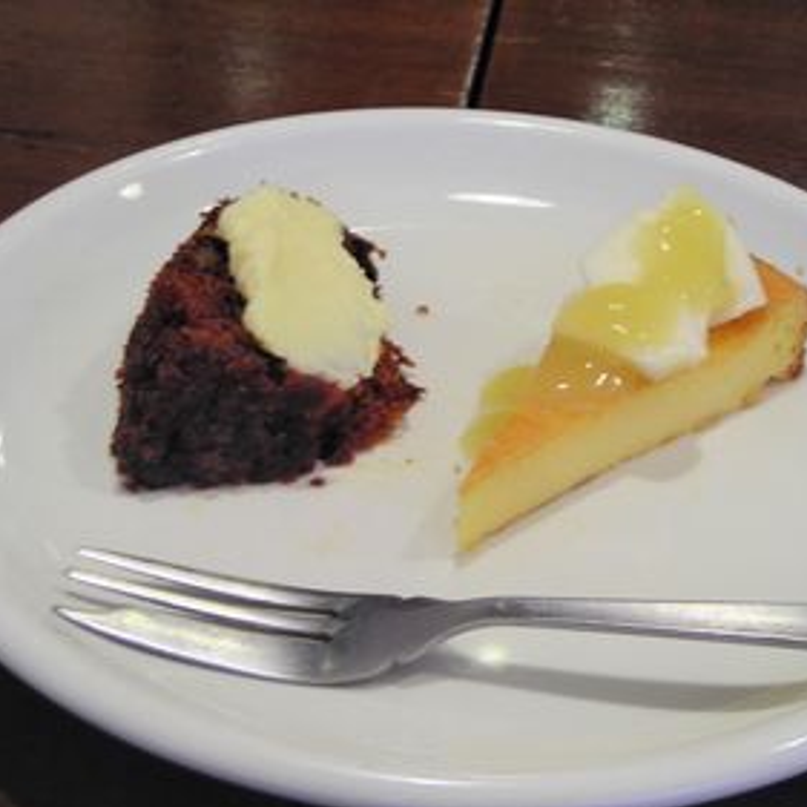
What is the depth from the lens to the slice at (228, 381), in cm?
44.5
